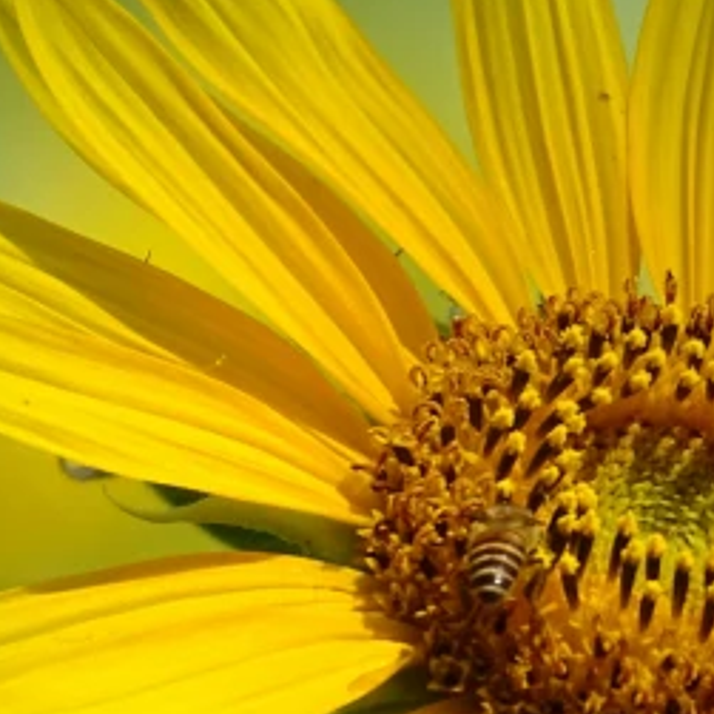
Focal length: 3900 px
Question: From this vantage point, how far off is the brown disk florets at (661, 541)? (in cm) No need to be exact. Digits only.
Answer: 33

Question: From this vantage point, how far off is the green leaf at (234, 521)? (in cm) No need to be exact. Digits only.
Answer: 32

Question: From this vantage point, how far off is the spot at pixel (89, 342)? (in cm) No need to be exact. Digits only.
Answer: 31

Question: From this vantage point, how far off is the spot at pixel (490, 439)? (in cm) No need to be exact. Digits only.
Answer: 33

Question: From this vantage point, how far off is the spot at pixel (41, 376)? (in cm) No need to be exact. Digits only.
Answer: 31

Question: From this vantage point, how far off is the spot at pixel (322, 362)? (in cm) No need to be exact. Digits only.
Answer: 33

